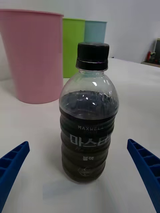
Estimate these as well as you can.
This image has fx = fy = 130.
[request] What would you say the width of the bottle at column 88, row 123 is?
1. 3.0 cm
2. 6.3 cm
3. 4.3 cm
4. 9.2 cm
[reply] 2
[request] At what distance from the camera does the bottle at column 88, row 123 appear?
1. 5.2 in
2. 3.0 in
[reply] 1
